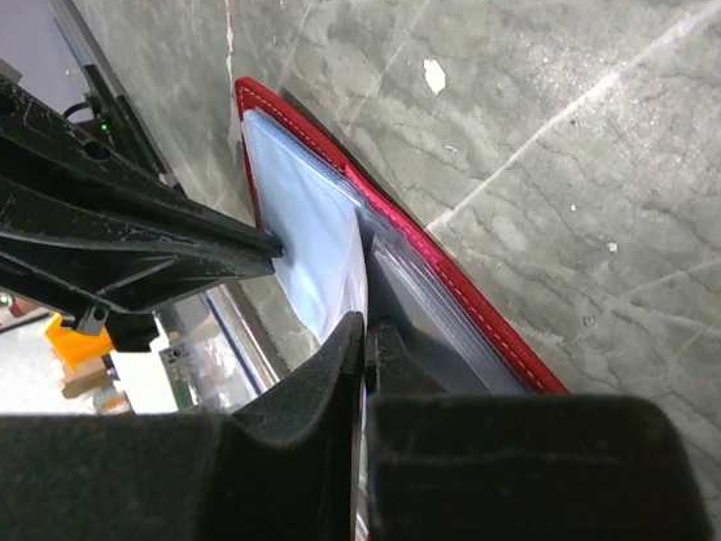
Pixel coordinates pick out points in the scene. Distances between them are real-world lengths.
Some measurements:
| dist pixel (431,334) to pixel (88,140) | 157 millimetres. |
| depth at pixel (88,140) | 204 millimetres. |
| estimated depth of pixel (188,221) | 209 millimetres. |
